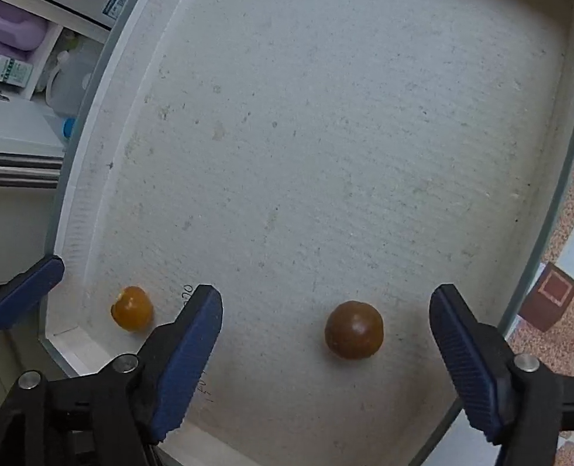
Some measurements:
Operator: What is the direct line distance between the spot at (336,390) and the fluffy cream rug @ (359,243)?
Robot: I can't tell, because I don't see any fluffy cream rug.
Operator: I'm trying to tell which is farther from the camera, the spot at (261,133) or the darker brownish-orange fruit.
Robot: Probably the spot at (261,133).
